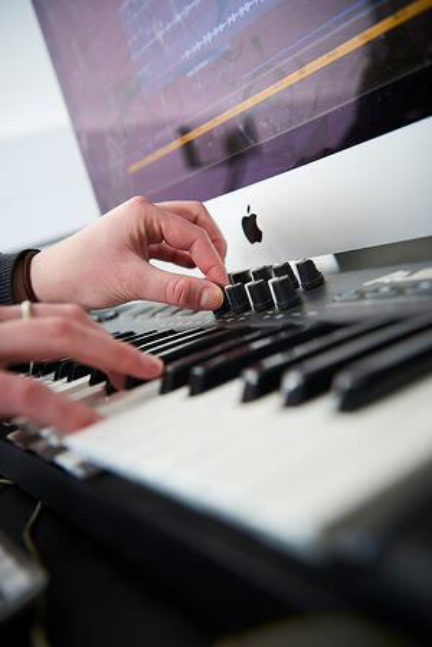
For this image, determine the depth of the black key at (291, 356). Roughly is fine. Say it as you would aloud. thirty-six centimetres
what depth is the knob row at (268, 287) at
Roughly is fine. Say it as you would aloud. fifty centimetres
I want to know how far pixel (275, 157) is from the camera. Roughly is fine. Say it as you would aloud. fifty-six centimetres
